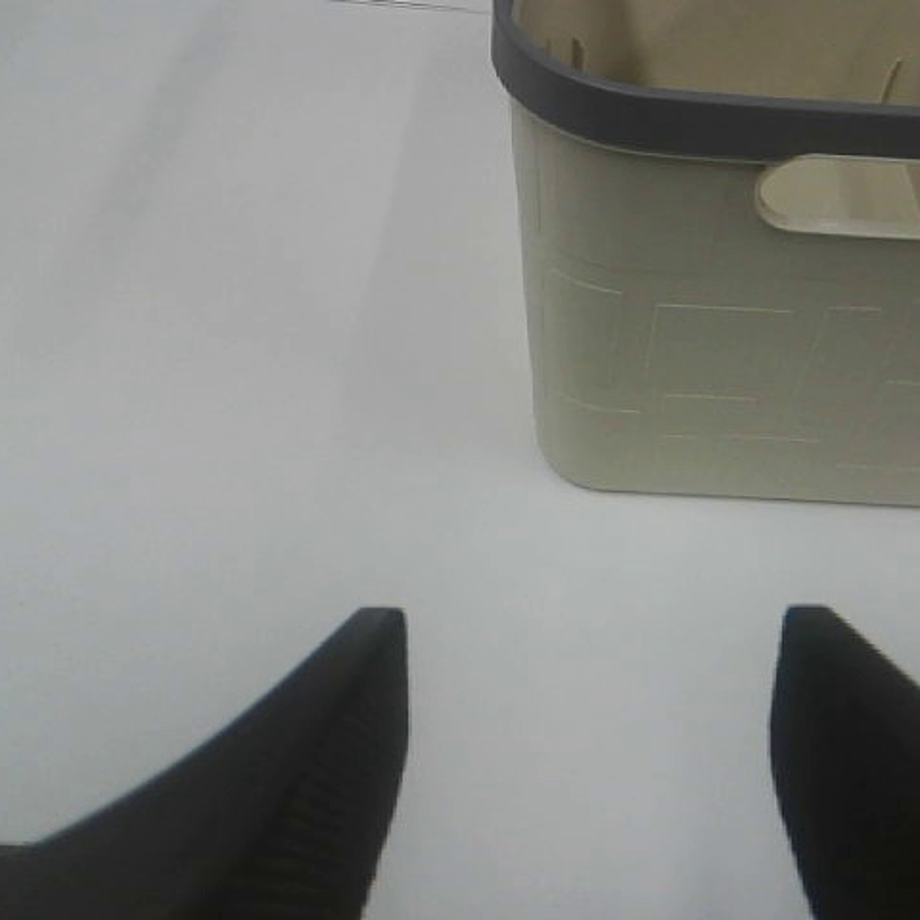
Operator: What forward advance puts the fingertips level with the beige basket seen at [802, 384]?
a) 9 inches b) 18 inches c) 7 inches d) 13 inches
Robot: a
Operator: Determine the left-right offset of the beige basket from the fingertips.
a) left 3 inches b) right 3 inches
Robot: b
